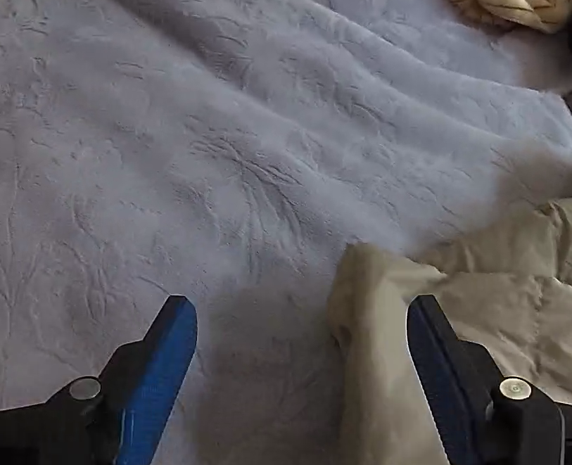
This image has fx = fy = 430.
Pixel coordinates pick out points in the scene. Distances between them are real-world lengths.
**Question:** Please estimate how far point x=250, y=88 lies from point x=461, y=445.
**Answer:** Approx. 23.8 cm

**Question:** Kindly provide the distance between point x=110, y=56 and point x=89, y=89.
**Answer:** Approx. 3.2 cm

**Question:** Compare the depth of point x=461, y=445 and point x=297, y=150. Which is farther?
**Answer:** Point x=297, y=150

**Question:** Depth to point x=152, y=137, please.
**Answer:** Approx. 23.4 cm

